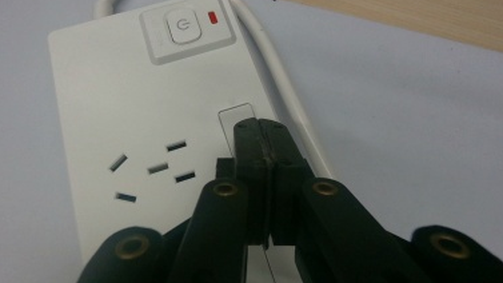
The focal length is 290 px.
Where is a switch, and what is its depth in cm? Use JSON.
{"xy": [179, 18], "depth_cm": 12.9}
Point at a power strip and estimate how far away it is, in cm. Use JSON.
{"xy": [158, 82], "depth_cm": 12.2}
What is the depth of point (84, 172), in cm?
11.1
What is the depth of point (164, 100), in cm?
12.0
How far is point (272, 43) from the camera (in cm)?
14.8
